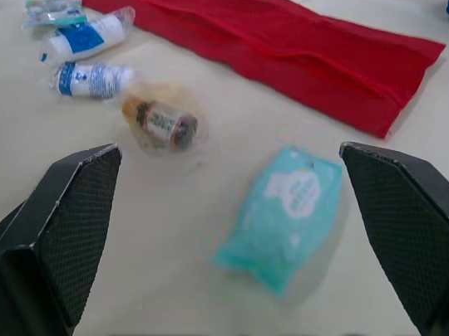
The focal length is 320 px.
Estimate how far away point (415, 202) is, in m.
0.07
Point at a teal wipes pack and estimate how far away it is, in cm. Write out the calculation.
Location: (288, 211)
Opposite edges: (245, 197), (324, 239)
Apparent span = √((324 - 245)² + (239 - 197)²) = 89 px
Actual span ≈ 4.7 cm
Depth = focal length × actual span / apparent span = 320 × 4.7 / 89 = 16.9 cm
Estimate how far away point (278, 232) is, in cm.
16.6
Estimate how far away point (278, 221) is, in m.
0.17
